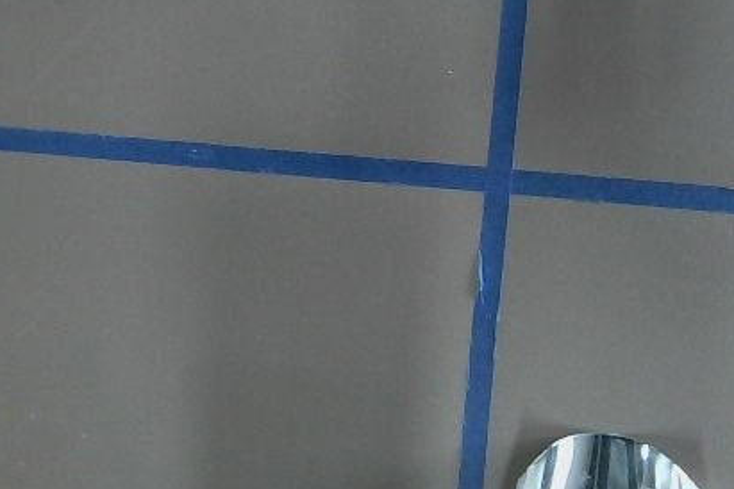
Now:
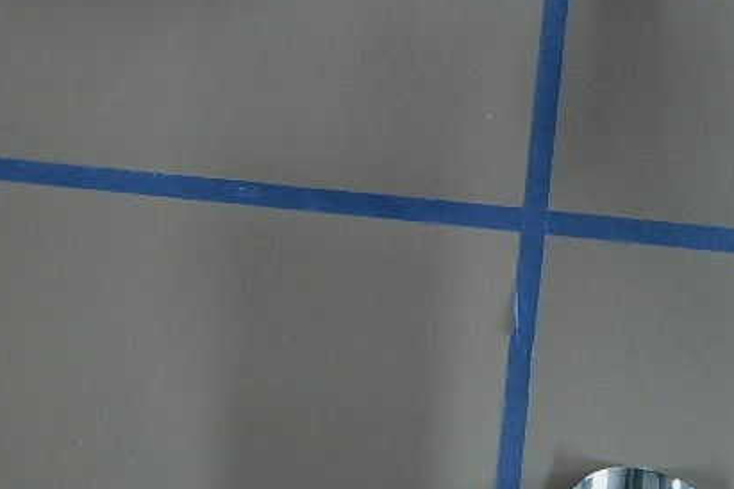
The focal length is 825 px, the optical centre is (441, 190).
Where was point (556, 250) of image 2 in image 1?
[521, 210]
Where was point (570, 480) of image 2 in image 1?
[536, 448]
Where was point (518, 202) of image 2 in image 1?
[482, 161]
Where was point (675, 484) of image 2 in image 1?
[644, 451]
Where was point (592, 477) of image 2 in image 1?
[558, 444]
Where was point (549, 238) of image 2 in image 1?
[513, 198]
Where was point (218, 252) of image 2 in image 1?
[171, 217]
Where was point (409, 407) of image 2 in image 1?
[371, 375]
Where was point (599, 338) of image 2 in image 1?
[566, 301]
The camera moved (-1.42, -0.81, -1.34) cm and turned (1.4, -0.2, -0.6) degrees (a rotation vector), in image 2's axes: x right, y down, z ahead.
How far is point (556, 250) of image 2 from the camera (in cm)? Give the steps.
Same point in image 1: (521, 210)
Lens distortion: small
Corrected for the turn = (521, 210) rotated by (-1.4, 0.2, 0.6) degrees = (524, 231)
Disparity in x = 524 - 556 = -32 px
Pixels from centre = 524 - 441 = 83 px
Depth = (focal length * move right - pixels from centre * move ahead) / disparity = (825 * (-1.42) - 83 * (-1.34)) / (-32) = (-1171.5 - (-111.22)) / (-32) = -1060.28 / (-32) = 33.1 cm
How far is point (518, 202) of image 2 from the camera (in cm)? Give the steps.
Same point in image 1: (482, 161)
Lens distortion: small
Corrected for the turn = (482, 161) rotated by (-1.4, 0.2, 0.6) degrees = (485, 182)
Disparity in x = 485 - 518 = -33 px
Pixels from centre = 485 - 441 = 44 px
Depth = (focal length * move right - pixels from centre * move ahead) / disparity = (825 * (-1.42) - 44 * (-1.34)) / (-33) = (-1171.5 - (-58.96)) / (-33) = -1112.54 / (-33) = 33.7 cm
